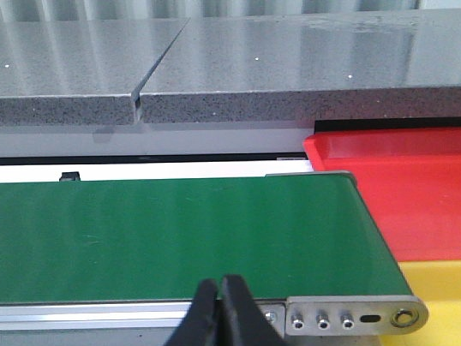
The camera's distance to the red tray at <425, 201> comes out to 45.7cm.
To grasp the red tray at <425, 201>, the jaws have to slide right.
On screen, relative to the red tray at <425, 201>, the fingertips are lower.
